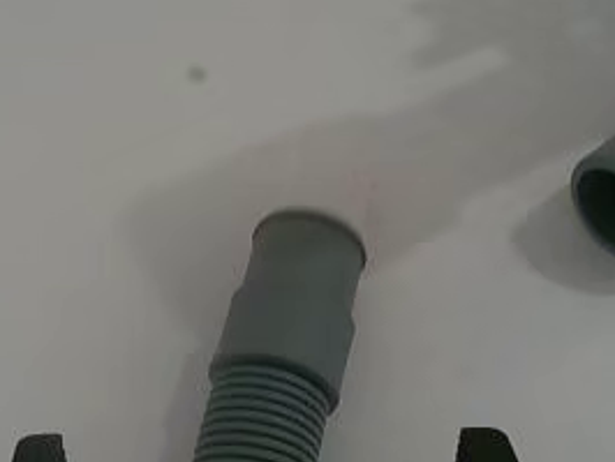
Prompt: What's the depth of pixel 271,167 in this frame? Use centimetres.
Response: 20.5

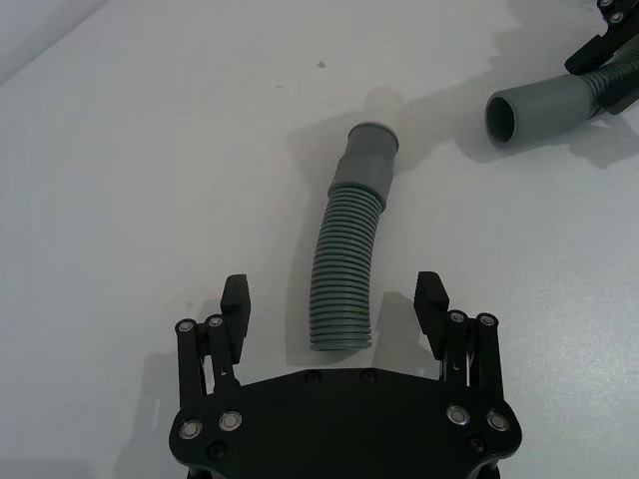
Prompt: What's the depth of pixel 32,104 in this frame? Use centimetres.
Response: 16.5

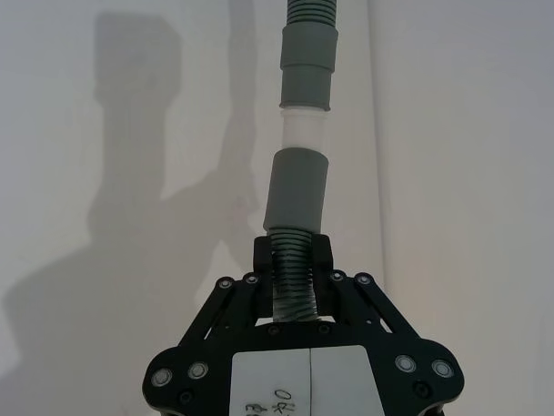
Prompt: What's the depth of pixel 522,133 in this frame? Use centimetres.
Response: 31.1

